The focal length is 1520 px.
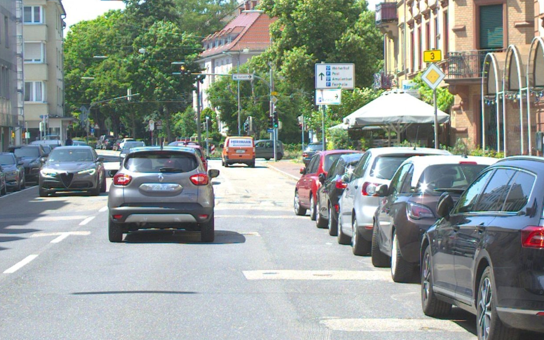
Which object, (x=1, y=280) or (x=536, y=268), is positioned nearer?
(x=536, y=268)

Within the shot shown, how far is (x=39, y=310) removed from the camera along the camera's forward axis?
14507 mm

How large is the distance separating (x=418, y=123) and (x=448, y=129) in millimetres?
5320

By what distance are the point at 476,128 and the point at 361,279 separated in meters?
38.8

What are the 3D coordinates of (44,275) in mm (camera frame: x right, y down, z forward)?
(-2746, 1262, 18180)

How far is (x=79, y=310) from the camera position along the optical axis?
14421 mm

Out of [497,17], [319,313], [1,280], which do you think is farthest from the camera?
[497,17]

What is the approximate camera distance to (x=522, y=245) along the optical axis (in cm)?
1043

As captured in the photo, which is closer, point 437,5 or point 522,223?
point 522,223

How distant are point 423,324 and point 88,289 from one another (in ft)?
14.7

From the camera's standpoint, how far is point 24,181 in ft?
179

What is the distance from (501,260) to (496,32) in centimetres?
4624

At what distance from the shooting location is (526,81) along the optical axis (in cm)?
3366

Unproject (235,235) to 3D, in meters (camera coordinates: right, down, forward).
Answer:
(-0.64, 1.14, 26.50)

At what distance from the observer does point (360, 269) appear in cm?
1954

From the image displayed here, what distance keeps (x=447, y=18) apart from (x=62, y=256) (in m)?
43.8

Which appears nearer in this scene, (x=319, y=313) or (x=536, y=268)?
(x=536, y=268)

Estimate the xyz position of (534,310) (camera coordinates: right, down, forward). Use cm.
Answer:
(176, 94, 1024)

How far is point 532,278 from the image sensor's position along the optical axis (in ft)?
34.0

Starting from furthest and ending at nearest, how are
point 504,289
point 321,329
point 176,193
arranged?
1. point 176,193
2. point 321,329
3. point 504,289

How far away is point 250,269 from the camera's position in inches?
759

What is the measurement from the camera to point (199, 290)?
1632cm

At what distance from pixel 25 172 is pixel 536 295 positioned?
45920 millimetres
